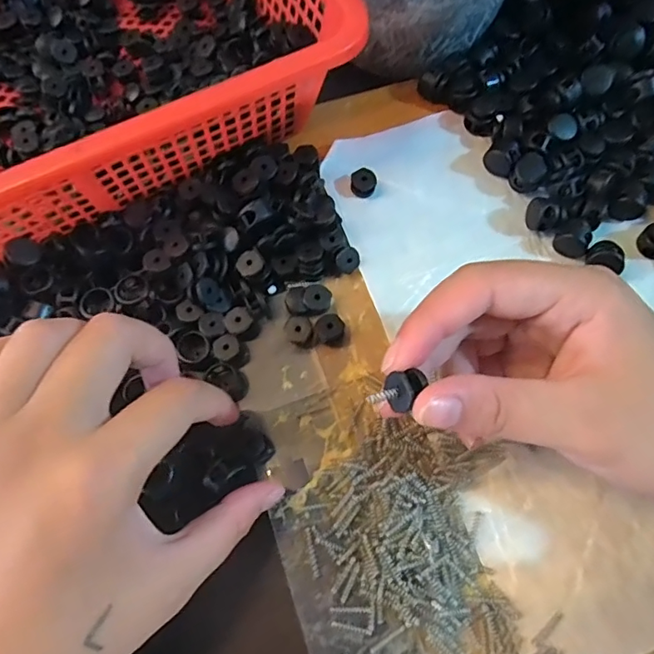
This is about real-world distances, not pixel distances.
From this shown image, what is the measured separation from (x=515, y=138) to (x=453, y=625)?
23.4 cm

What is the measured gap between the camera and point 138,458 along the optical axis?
166 millimetres

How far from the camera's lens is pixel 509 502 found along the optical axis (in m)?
0.223

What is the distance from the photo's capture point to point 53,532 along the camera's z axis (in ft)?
0.481

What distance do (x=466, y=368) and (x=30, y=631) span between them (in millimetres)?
160

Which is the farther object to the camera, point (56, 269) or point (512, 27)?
point (512, 27)

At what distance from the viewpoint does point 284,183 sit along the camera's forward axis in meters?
0.265

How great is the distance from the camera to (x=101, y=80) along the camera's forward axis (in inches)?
11.85

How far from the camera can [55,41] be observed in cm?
30.7

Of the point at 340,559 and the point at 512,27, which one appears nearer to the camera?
the point at 340,559

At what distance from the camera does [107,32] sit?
317 mm

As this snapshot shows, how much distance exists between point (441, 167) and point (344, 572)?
21.3 cm

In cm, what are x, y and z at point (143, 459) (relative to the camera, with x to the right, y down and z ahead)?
(-6.0, 4.3, 16.8)

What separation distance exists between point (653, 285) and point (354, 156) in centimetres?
16.7

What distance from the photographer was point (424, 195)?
282 mm

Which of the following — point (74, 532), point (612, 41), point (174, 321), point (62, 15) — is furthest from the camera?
point (62, 15)

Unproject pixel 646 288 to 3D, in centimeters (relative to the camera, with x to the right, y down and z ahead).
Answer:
(15.9, -1.9, 25.5)

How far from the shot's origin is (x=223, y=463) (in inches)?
8.65

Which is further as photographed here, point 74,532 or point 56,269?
point 56,269

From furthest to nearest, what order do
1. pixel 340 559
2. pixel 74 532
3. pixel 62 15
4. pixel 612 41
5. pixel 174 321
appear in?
1. pixel 62 15
2. pixel 612 41
3. pixel 174 321
4. pixel 340 559
5. pixel 74 532

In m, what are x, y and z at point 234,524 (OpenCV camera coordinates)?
(-0.036, 0.076, 0.197)

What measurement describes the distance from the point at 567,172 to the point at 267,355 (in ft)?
0.578

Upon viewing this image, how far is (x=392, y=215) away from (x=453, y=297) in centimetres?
11.9
